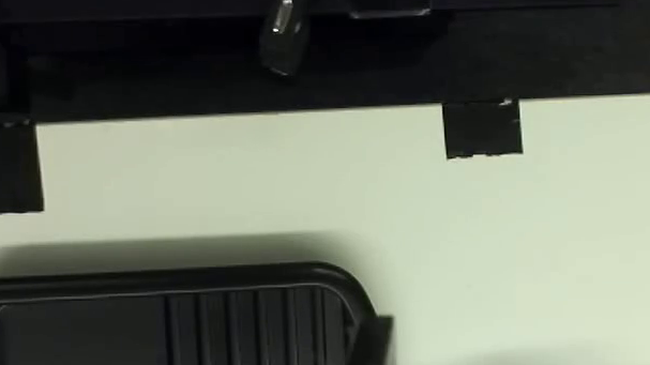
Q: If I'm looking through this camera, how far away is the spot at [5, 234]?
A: Maybe 0.498 metres.
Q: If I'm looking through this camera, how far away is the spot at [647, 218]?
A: Maybe 0.494 metres.
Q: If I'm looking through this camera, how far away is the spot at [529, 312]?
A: Maybe 0.496 metres.
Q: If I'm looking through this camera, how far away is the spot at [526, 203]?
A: Maybe 0.494 metres.
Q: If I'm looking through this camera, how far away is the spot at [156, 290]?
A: Maybe 0.473 metres.
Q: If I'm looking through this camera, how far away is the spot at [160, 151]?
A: Maybe 0.496 metres.
